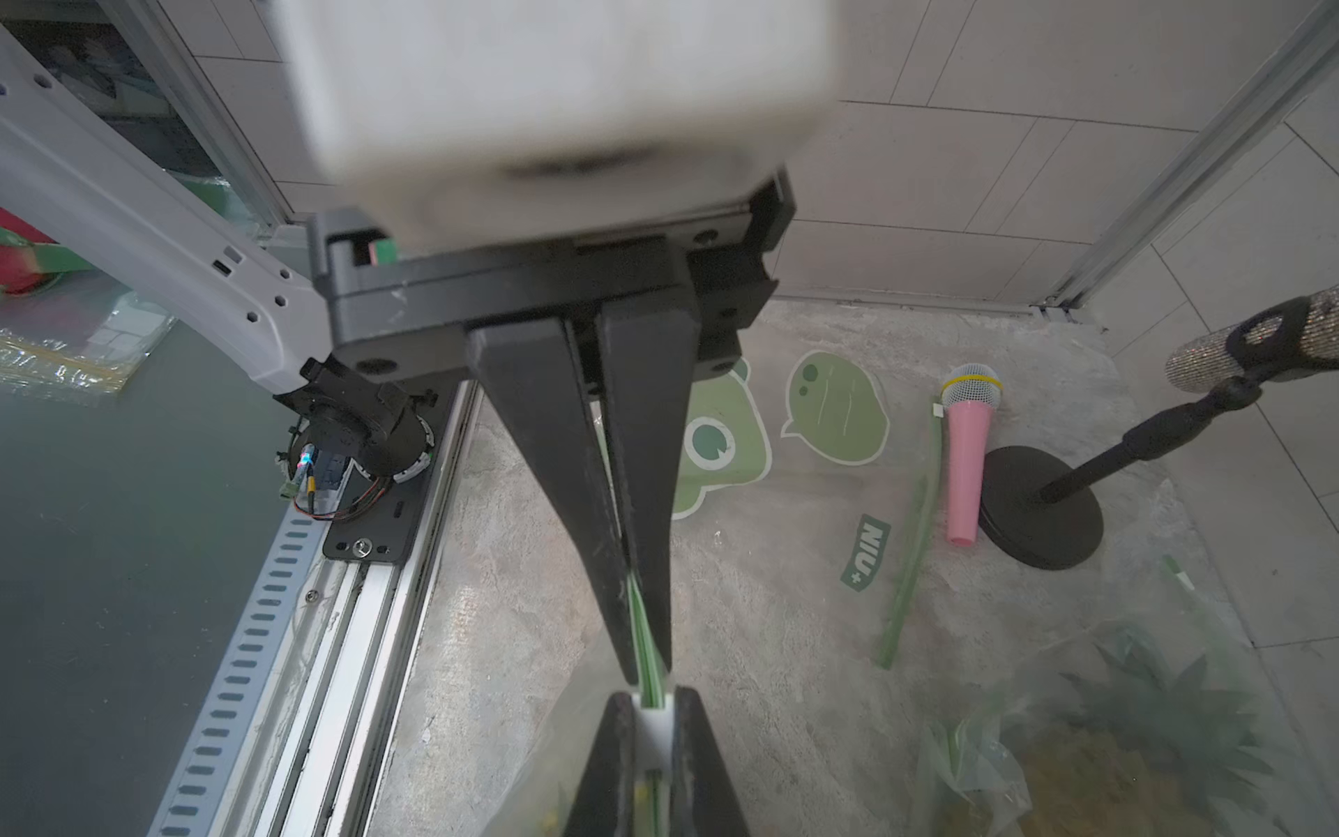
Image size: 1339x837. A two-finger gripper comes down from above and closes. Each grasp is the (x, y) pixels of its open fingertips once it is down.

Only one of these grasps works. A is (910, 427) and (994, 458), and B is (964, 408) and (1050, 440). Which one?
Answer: A

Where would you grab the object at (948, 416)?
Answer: [[910, 419], [997, 453]]

